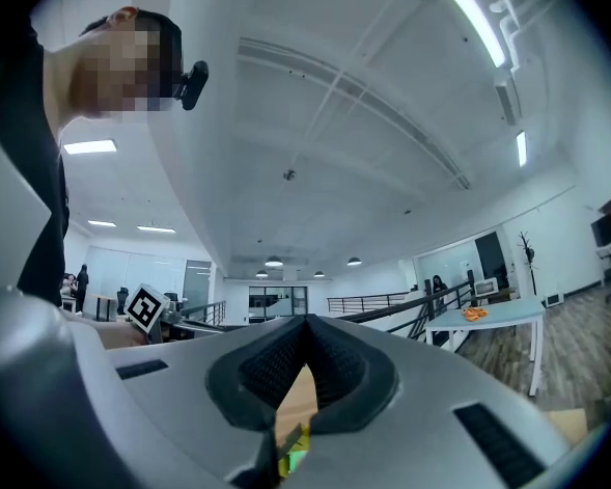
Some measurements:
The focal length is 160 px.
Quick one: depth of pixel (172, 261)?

173.4 inches.

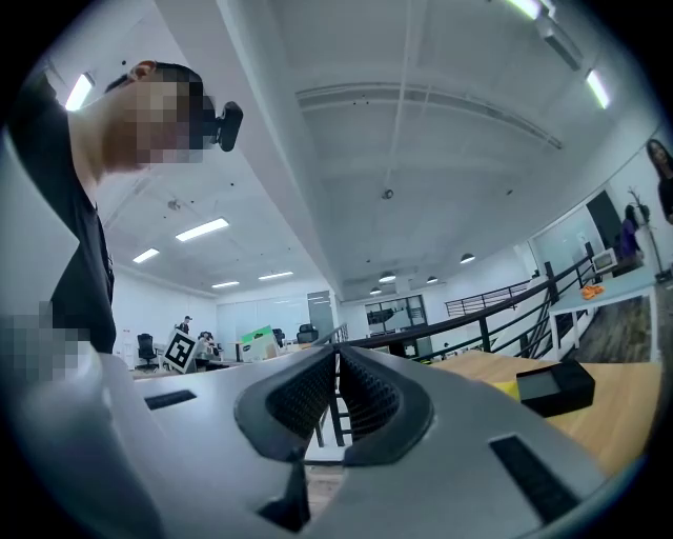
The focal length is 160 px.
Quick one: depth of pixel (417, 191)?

122.5 inches.

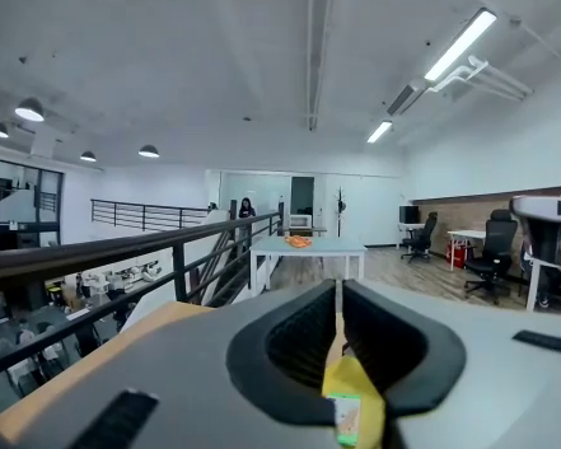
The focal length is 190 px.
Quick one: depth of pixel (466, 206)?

101.0 inches.

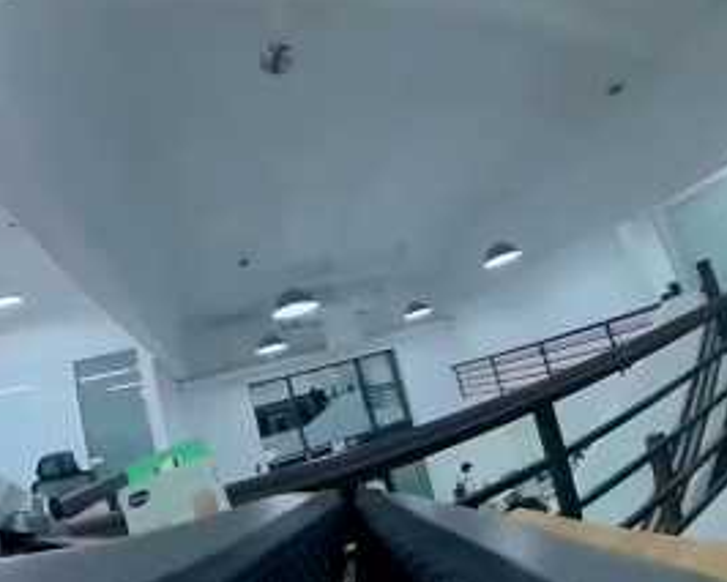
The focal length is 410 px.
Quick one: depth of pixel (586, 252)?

233.9 inches.

